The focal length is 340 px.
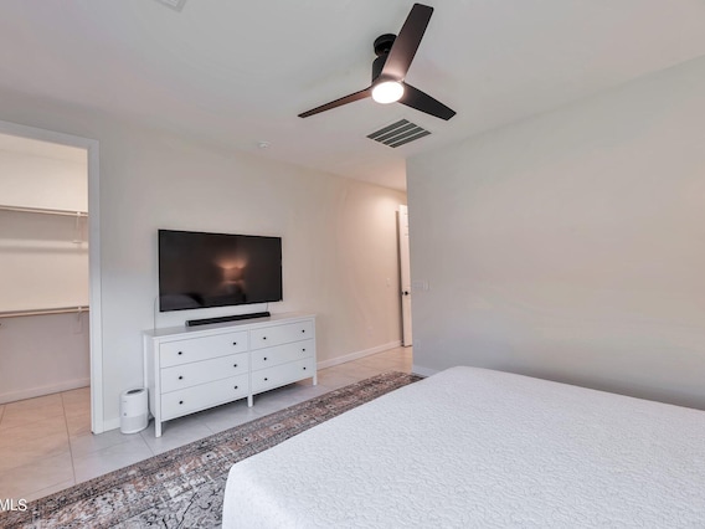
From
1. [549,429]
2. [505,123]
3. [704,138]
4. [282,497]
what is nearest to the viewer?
[282,497]

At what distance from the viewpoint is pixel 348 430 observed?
4.66 feet

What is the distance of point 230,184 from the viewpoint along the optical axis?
140 inches

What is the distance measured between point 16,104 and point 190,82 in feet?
4.36

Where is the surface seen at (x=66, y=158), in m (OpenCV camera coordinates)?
(-3.26, -1.21, 3.66)

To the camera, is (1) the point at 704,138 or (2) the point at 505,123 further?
(2) the point at 505,123

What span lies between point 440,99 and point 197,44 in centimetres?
184

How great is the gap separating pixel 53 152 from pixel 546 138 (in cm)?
499

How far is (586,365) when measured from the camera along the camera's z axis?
288 centimetres

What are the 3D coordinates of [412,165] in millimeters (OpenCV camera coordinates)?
(707, -1185, 4092)

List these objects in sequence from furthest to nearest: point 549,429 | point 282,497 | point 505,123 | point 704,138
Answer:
point 505,123, point 704,138, point 549,429, point 282,497

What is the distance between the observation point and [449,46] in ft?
7.02

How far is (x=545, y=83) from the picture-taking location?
8.65ft

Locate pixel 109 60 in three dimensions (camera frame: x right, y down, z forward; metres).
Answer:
(-1.55, -1.30, 2.06)

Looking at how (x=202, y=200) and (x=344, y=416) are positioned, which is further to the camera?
(x=202, y=200)

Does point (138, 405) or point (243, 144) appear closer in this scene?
point (138, 405)

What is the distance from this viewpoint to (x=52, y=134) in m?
2.49

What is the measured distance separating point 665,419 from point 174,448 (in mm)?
2865

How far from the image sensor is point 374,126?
318 centimetres

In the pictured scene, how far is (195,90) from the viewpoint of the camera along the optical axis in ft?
8.01

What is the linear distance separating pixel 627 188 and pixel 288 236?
10.5 ft

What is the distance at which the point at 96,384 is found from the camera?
2.63 meters

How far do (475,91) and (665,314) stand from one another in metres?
2.15
